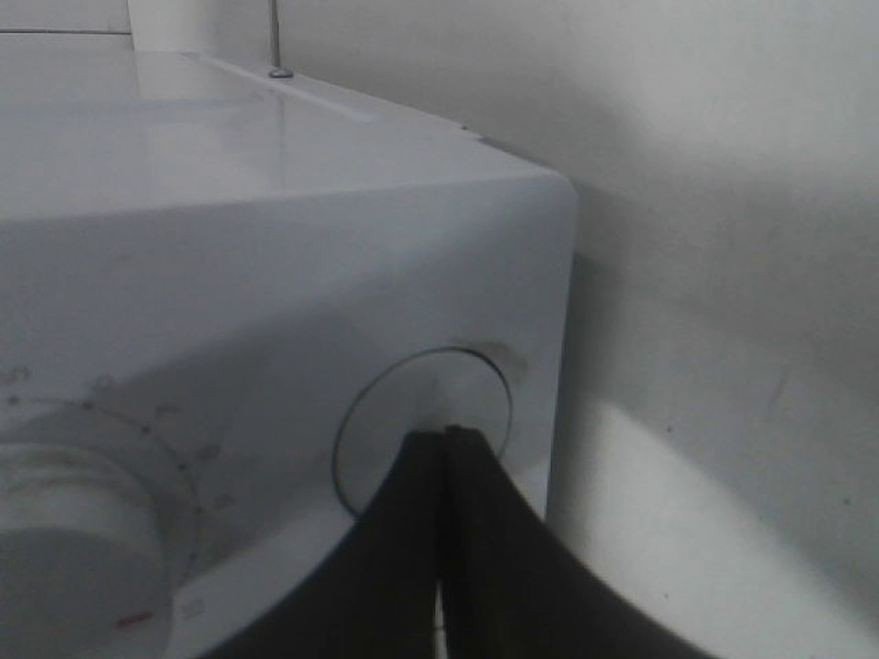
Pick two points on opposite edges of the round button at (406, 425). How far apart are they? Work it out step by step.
Physical size ≈ 3.5 cm
Edge pixels: (331, 459), (507, 381)
Size in the image = √((507 - 331)² + (459 - 381)²) = 193 px
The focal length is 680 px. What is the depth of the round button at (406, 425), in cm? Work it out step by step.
Depth = focal length × physical size / size in the image = 680 × 3.5 / 193 = 12.3 cm
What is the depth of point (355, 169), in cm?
11.5
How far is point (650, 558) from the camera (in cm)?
14.2
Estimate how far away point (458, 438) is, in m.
0.11
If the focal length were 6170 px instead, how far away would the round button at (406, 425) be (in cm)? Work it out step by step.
Depth = focal length × physical size / size in the image = 6170 × 3.5 / 193 = 111.9 cm
